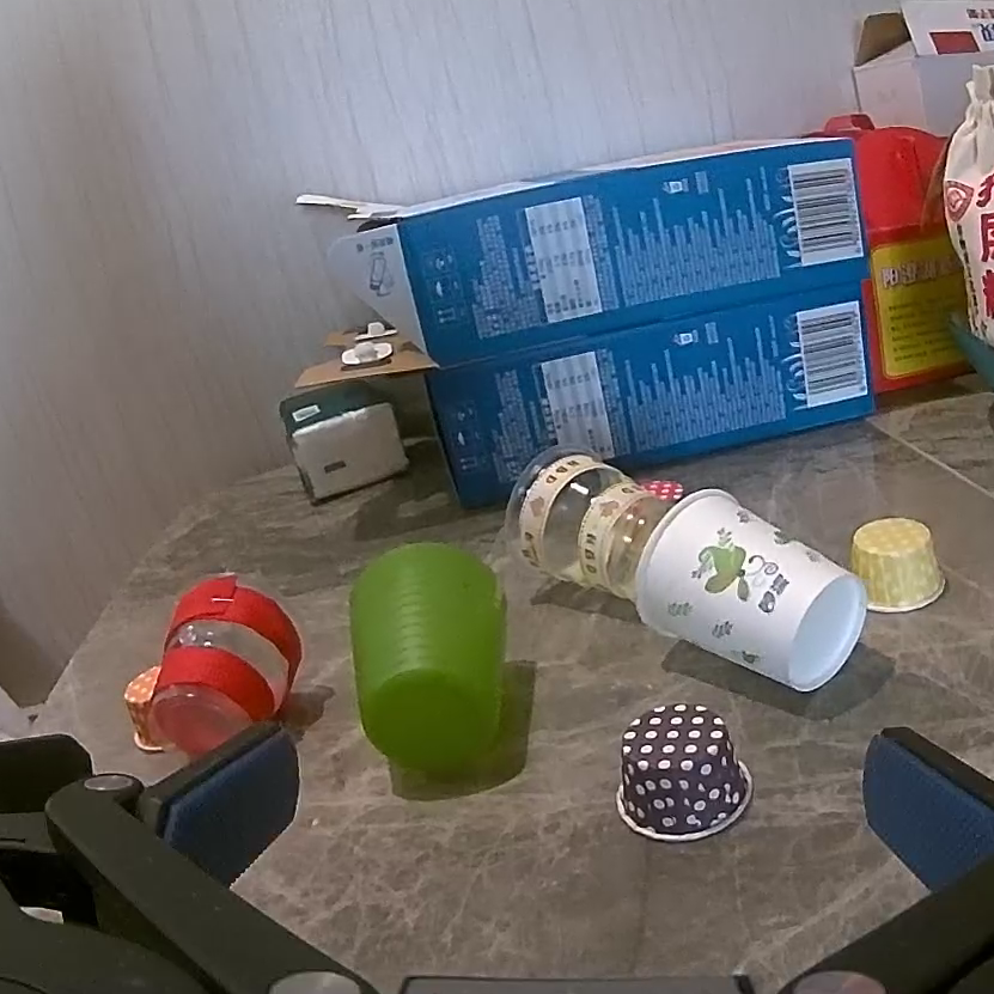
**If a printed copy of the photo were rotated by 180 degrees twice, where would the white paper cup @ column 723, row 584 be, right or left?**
right

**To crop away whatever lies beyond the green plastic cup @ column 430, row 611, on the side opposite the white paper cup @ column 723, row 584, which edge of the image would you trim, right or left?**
left

